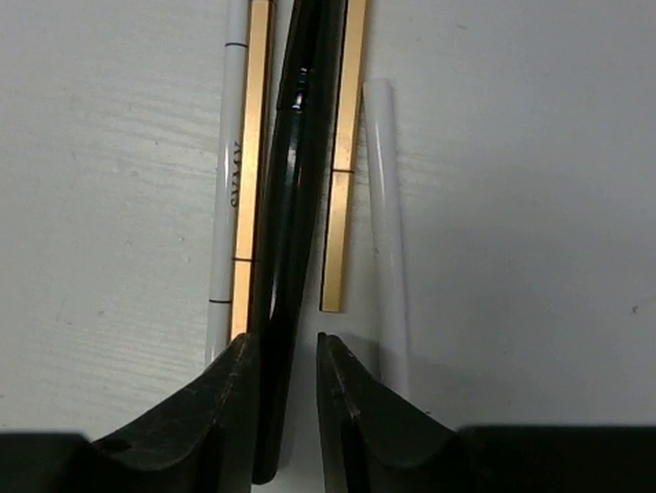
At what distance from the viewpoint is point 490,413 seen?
0.507ft

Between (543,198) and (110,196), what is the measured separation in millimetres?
126

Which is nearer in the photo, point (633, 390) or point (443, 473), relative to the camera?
point (443, 473)

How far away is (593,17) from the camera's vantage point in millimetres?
151

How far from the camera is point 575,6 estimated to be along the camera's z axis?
0.495 feet

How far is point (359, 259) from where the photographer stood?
0.16m

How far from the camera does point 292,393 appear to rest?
0.16 meters

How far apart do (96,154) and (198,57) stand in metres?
0.04

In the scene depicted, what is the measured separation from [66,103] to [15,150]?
0.02 meters

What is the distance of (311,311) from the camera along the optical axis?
158mm

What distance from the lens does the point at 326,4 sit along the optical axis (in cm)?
14.8

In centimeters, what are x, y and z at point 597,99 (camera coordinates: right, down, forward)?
(7.2, -3.9, 15.1)

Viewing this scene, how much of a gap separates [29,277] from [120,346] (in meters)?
0.04

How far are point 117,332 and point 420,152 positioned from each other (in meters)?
0.10

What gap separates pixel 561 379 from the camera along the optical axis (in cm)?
15.3

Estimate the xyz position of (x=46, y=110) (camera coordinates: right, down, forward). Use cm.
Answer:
(-8.8, -4.2, 16.3)

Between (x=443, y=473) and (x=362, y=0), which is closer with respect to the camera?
(x=443, y=473)

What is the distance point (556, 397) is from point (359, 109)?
0.318 feet

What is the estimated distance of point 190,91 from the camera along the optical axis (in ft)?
0.52

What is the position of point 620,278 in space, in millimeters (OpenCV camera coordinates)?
(79, 9, 151)

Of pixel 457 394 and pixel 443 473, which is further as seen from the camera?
pixel 457 394
